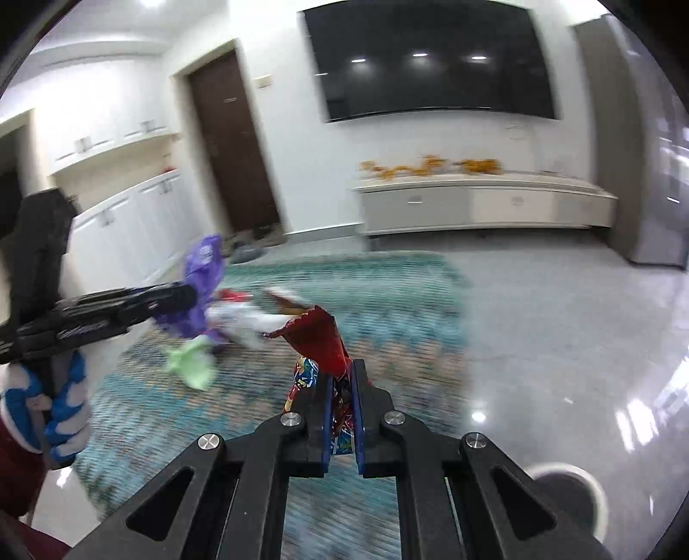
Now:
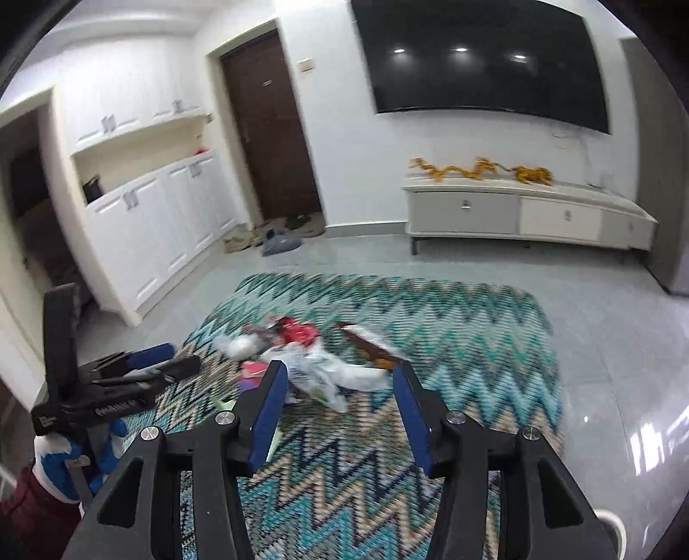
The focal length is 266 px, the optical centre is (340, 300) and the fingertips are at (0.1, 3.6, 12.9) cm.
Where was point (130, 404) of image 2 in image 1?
[99, 325]
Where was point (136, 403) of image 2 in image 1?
[107, 323]
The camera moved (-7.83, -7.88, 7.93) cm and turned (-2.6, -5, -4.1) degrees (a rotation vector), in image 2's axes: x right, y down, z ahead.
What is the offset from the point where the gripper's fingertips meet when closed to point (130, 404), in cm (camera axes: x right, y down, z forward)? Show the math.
Match in image 1: (99, 325)
Lens distortion: too large to triangulate
Estimated depth ≈ 13.2 cm
Right of the camera ≈ -14.8 cm
Down from the camera ≈ 7.4 cm
Offset = (right, down, depth) - fingertips = (-14.8, 7.4, 13.2) - (0.1, 3.6, 12.9) = (-14.9, 3.8, 0.3) cm
Between the fingers? no
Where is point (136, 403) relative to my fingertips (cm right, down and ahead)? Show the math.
Match in image 1: (107, 323)
Lens distortion: too large to triangulate
Estimated depth ≈ 13.5 cm
Right of the camera ≈ -14.4 cm
Down from the camera ≈ 7.3 cm
Offset = (right, down, depth) - fingertips = (-14.4, 7.3, 13.5) - (0.1, 3.6, 12.9) = (-14.5, 3.7, 0.6) cm
Between the fingers? no
